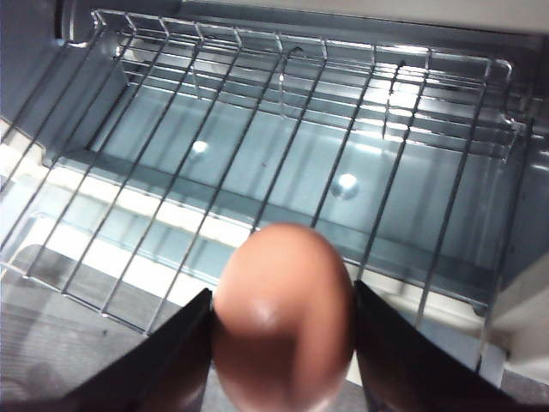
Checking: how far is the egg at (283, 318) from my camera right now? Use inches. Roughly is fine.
4
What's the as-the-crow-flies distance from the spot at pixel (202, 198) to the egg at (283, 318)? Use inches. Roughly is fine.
6
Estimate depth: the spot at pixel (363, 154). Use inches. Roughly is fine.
9
